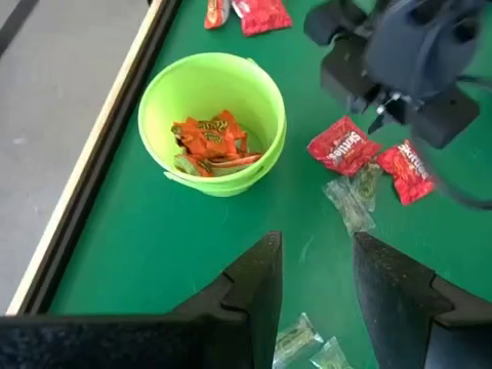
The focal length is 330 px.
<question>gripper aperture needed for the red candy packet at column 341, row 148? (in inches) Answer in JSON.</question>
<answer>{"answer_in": 2.8}</answer>
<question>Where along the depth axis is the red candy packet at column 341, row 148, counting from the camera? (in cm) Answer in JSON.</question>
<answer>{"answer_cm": 45.5}</answer>
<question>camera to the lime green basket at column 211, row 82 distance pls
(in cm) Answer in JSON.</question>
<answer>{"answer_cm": 38.9}</answer>
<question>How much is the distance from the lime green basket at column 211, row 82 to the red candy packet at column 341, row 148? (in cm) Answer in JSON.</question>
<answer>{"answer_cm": 18.9}</answer>
